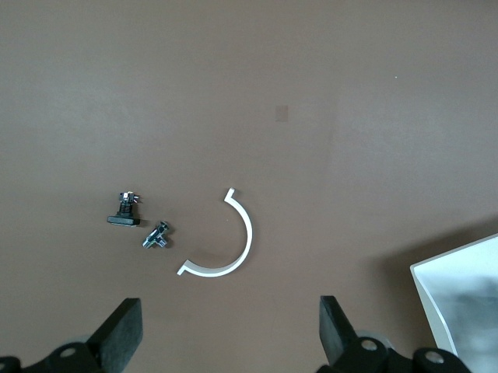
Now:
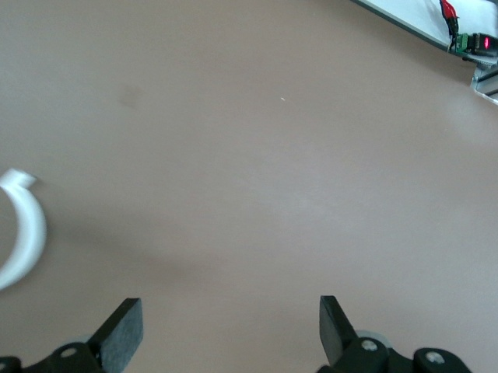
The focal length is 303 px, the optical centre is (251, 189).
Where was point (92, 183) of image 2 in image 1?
[273, 183]
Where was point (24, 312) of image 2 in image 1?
[255, 277]
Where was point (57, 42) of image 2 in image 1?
[223, 92]
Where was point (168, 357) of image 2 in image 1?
[356, 290]
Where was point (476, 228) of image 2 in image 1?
out of view
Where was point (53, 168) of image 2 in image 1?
[245, 180]
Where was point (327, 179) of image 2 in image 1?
[449, 130]
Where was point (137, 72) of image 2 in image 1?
[281, 94]
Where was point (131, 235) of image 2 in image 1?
[310, 212]
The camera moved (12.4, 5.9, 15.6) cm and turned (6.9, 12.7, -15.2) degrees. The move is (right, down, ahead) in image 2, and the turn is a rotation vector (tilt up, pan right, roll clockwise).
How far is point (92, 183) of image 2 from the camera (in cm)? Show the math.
In image 1: (273, 183)
Lens distortion: small
With the camera's turn undone = (273, 183) rotated by (-6.9, -12.7, 15.2) degrees = (202, 217)
Disparity in x = 202 − 92 = 110 px
Pixels from centre = 202 − 251 = -49 px
Depth = (focal length × move right − pixels from centre × move ahead) ÷ disparity = (303 × 12.4 − (-49) × 15.6) ÷ 110 = (3757.2 − (-764.4)) ÷ 110 = 4521.6 ÷ 110 = 41.1 cm
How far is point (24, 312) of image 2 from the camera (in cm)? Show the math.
In image 1: (255, 277)
Lens distortion: small
With the camera's turn undone = (255, 277) rotated by (-6.9, -12.7, 15.2) degrees = (156, 310)
Disparity in x = 156 − 24 = 132 px
Pixels from centre = 156 − 251 = -95 px
Depth = (focal length × move right − pixels from centre × move ahead) ÷ disparity = (303 × 12.4 − (-95) × 15.6) ÷ 132 = (3757.2 − (-1482)) ÷ 132 = 5239.2 ÷ 132 = 39.7 cm
